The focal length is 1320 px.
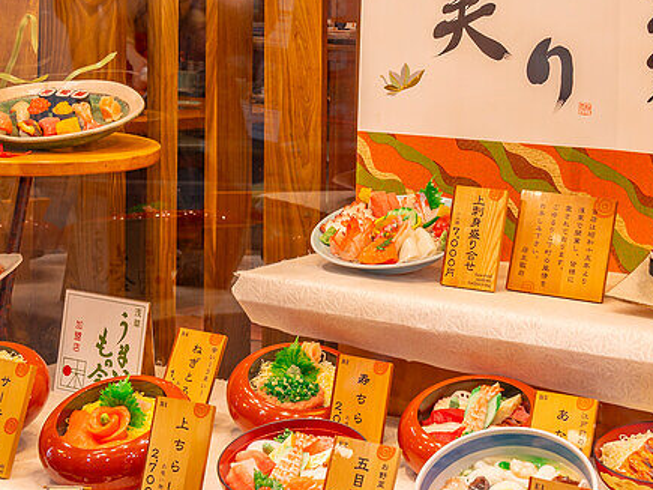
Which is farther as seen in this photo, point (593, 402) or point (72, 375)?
point (72, 375)

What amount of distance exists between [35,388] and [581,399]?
1.08m

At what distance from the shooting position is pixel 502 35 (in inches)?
104

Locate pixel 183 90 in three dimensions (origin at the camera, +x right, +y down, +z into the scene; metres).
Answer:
(-0.33, -0.35, 3.01)

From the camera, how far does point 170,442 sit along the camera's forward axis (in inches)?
90.5

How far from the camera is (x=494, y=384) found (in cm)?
245

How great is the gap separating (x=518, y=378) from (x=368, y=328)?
0.30m

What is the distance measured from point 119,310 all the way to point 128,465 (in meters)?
0.53

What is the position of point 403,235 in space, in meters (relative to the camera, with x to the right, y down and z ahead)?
(0.15, -0.02, 2.64)

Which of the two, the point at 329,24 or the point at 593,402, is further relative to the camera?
the point at 329,24

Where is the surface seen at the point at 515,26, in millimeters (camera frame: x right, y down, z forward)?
(364, -424, 2622)

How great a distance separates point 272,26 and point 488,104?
52 centimetres

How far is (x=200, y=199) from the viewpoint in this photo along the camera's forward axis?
9.87ft

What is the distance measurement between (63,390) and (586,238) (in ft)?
3.78

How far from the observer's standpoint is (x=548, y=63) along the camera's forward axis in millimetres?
2600

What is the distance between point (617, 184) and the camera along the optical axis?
257 cm

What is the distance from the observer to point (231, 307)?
2928 mm

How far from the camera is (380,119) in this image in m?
2.80

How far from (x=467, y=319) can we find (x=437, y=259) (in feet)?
0.74

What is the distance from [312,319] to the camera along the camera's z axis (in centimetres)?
264

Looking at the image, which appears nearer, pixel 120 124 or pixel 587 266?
pixel 587 266
